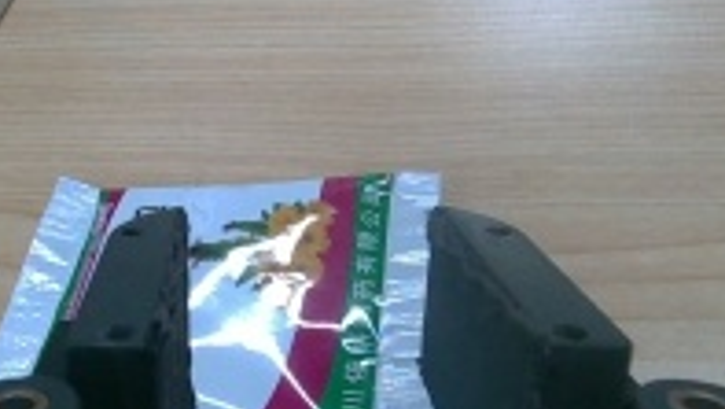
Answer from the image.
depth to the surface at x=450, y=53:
197 millimeters
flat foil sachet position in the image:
x=274, y=340
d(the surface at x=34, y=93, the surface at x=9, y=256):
53 millimeters
